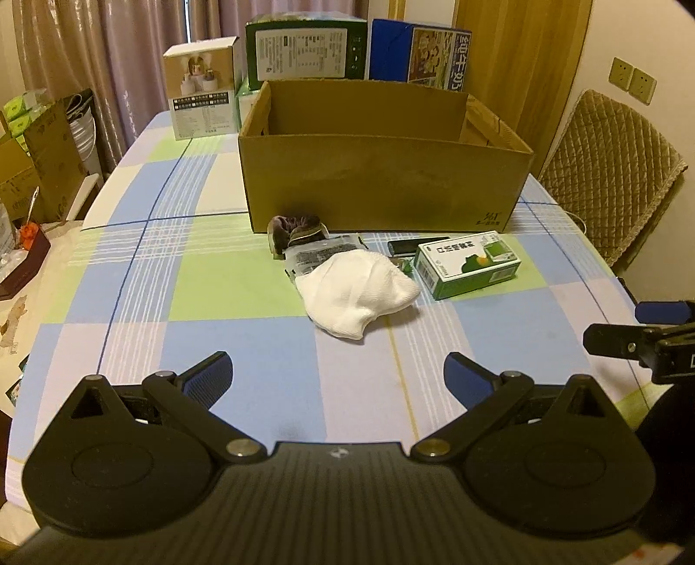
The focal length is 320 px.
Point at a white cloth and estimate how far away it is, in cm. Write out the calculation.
Location: (358, 287)
Edges: (311, 319), (393, 264)
Span in pixels = sqrt((393 - 311)^2 + (319 - 264)^2) = 99 px
Actual span: about 8.9 cm
Depth = focal length * actual span / span in pixels = 320 * 8.9 / 99 = 28.8 cm
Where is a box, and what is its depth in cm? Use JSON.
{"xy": [365, 155], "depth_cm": 31.2}
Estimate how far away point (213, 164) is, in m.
0.492
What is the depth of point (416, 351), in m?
0.288
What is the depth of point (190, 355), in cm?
27.1
